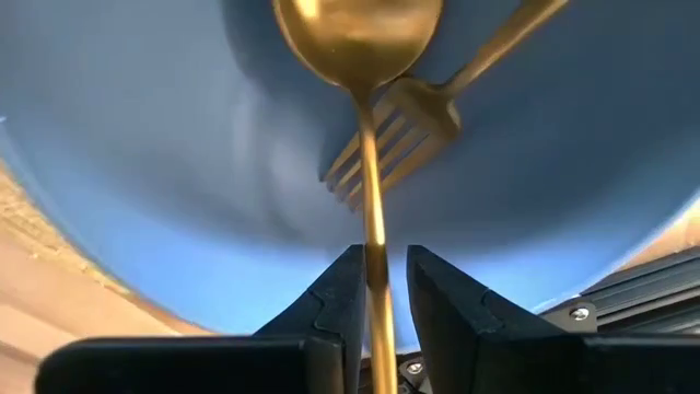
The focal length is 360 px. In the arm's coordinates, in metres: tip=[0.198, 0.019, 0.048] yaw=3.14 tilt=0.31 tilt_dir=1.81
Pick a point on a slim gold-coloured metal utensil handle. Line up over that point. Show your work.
Slim gold-coloured metal utensil handle: at (375, 236)
Where the gripper would land: (391, 257)
Gap right in the picture ≈ -0.005 m
Gap up in the picture ≈ 0.009 m
Picture right, in the arm's axes = (cos(yaw), sin(yaw)) = (cos(3.14), sin(3.14)) = (-1.000, 0.002)
Picture up, in the arm's axes = (-sin(yaw), cos(yaw)) = (-0.002, -1.000)
Move = gap right * picture right + gap up * picture up = -0.005 * (-1.000, 0.002) + 0.009 * (-0.002, -1.000) = (0.005, -0.009) m
Target = tip + move = (0.198, 0.019) + (0.005, -0.009) = (0.203, 0.010) m
Length of the move = sqrt(0.005^2 + (-0.009)^2) = 0.010 m
Lined up before moving (within 0.02 m)? 0.010 < 0.02, so yes
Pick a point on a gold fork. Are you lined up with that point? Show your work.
Gold fork: at (421, 100)
Where the gripper would land: (391, 257)
Gap right in the picture ≈ 0.012 m
Gap up in the picture ≈ 0.037 m
Picture right, in the arm's axes = (cos(yaw), sin(yaw)) = (cos(3.14), sin(3.14)) = (-1.000, 0.002)
Picture up, in the arm's axes = (-sin(yaw), cos(yaw)) = (-0.002, -1.000)
Move = gap right * picture right + gap up * picture up = 0.012 * (-1.000, 0.002) + 0.037 * (-0.002, -1.000) = (-0.012, -0.037) m
Target = tip + move = (0.198, 0.019) + (-0.012, -0.037) = (0.186, -0.018) m
Length of the move = sqrt((-0.012)^2 + (-0.037)^2) = 0.039 m
Lined up (within 0.02 m)? 0.039 >= 0.02, so no
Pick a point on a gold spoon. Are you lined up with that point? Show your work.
Gold spoon: at (358, 39)
Where the gripper would land: (391, 257)
Gap right in the picture ≈ -0.008 m
Gap up in the picture ≈ 0.055 m
Picture right, in the arm's axes = (cos(yaw), sin(yaw)) = (cos(3.14), sin(3.14)) = (-1.000, 0.002)
Picture up, in the arm's axes = (-sin(yaw), cos(yaw)) = (-0.002, -1.000)
Move = gap right * picture right + gap up * picture up = -0.008 * (-1.000, 0.002) + 0.055 * (-0.002, -1.000) = (0.008, -0.055) m
Target = tip + move = (0.198, 0.019) + (0.008, -0.055) = (0.206, -0.036) m
Length of the move = sqrt(0.008^2 + (-0.055)^2) = 0.056 m
Lined up (within 0.02 m)? 0.056 >= 0.02, so no
